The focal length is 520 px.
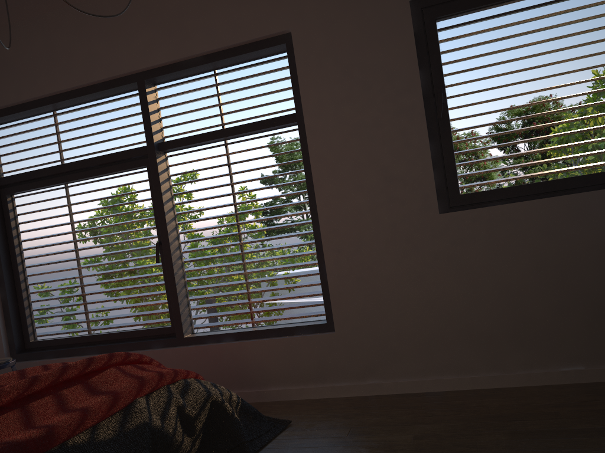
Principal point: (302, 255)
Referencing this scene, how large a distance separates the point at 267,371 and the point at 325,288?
2.24ft

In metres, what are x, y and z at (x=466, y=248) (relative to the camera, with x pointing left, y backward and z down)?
(-0.97, -3.08, -0.04)

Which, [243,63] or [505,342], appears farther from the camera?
[243,63]

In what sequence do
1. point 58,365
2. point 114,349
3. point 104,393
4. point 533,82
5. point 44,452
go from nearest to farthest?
point 44,452 → point 104,393 → point 58,365 → point 533,82 → point 114,349

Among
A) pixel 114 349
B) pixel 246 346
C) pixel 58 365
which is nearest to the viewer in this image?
pixel 58 365

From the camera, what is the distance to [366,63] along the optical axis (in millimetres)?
3168

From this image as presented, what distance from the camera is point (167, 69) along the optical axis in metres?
3.58

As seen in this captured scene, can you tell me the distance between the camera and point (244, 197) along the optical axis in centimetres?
362

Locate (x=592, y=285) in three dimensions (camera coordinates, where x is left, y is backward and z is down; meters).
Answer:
(-1.61, -2.91, 0.17)

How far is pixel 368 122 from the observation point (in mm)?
3187

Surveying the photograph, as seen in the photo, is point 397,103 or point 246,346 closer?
point 397,103

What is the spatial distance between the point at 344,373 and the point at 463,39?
2.16 meters

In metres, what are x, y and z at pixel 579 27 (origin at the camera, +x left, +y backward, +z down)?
(-1.54, -2.91, -1.27)

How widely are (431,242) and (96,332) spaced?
2609mm

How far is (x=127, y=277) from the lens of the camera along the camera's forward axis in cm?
392

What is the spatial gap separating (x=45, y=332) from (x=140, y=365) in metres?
1.96

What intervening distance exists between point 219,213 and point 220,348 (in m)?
0.94

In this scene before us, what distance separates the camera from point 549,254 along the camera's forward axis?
2962mm

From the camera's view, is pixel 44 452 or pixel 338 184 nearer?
pixel 44 452

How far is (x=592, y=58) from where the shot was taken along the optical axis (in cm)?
291

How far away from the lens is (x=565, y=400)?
2720 millimetres

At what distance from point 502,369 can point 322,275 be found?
1218 millimetres

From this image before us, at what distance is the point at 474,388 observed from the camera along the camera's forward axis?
311 cm
